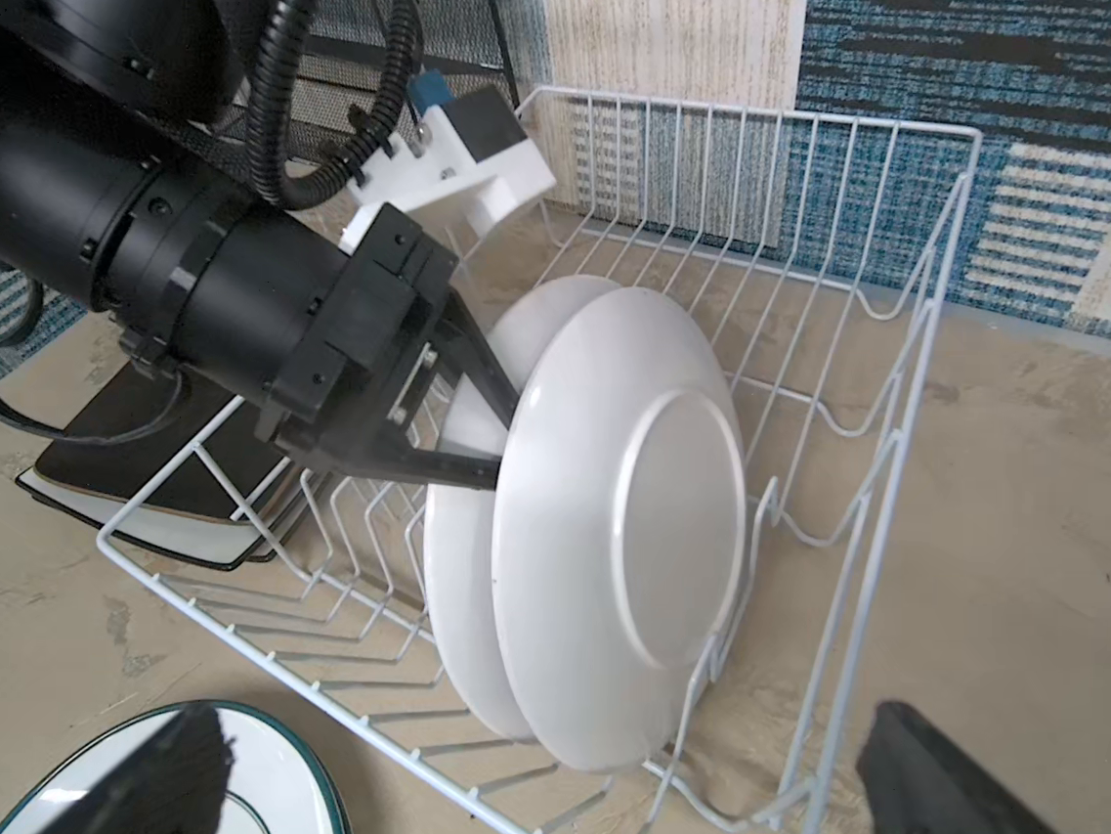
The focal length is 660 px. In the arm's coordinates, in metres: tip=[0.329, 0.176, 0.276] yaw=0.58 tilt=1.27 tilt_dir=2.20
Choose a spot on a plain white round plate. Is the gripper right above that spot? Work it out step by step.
Plain white round plate: at (455, 538)
Where the gripper would land: below the picture
Offset right in the picture: about -0.046 m
Offset up in the picture: about 0.101 m
Picture right, in the arm's axes = (cos(yaw), sin(yaw)) = (cos(0.58), sin(0.58)) = (0.836, 0.548)
Picture up, in the arm's axes = (-sin(yaw), cos(yaw)) = (-0.548, 0.836)
Move = offset right * picture right + offset up * picture up = -0.046 * (0.836, 0.548) + 0.101 * (-0.548, 0.836) = (-0.094, 0.059) m
New position = tip + move = (0.329, 0.176) + (-0.094, 0.059) = (0.235, 0.235) m
Distance to move = sqrt((-0.094)^2 + 0.059^2) = 0.111 m
Lined up (within 0.02 m)? 0.111 >= 0.02, so no
